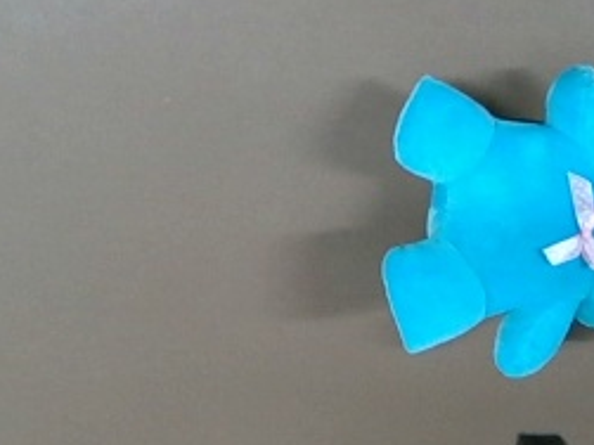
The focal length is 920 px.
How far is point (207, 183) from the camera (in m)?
0.56
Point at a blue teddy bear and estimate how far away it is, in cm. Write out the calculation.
Location: (557, 223)
Opposite edges: (547, 93), (566, 336)
Size in the image = √((566 - 547)² + (336 - 93)²) = 244 px
True size ≈ 14.2 cm
Depth = focal length · true size / size in the image = 920 · 14.2 / 244 = 53.5 cm
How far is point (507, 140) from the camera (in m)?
0.52
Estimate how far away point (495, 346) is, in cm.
56.2
